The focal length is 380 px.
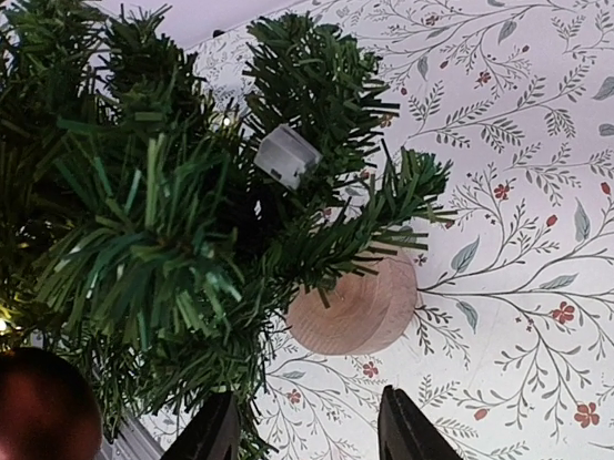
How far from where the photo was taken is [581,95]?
0.785ft

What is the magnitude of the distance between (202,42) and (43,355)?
0.77m

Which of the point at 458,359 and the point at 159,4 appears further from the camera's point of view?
the point at 159,4

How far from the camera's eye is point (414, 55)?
0.36 metres

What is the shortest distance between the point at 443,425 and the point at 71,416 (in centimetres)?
25.6

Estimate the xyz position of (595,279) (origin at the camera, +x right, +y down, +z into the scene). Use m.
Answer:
(0.201, 0.037, 0.210)

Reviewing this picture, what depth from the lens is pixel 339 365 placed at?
1.065ft

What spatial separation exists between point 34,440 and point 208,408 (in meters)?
0.06

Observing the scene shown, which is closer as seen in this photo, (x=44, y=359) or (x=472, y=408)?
(x=44, y=359)

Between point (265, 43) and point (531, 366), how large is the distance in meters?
0.26

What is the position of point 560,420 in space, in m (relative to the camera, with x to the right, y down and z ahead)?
(0.174, 0.133, 0.198)

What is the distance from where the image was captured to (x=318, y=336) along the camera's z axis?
0.932 feet

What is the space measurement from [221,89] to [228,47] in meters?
0.11

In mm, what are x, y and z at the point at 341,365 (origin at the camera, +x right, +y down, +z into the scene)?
(31, 121, 323)

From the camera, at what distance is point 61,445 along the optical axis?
0.08 m

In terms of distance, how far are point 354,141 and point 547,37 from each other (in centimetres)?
27.1

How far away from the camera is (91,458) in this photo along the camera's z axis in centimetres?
9.1

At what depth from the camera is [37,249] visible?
0.11m

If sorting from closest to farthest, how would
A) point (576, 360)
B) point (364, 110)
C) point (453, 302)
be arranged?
point (364, 110) → point (576, 360) → point (453, 302)

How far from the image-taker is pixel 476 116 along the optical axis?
0.30 m

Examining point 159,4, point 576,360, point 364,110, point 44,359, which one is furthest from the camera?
point 159,4

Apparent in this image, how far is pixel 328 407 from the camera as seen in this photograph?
0.32m
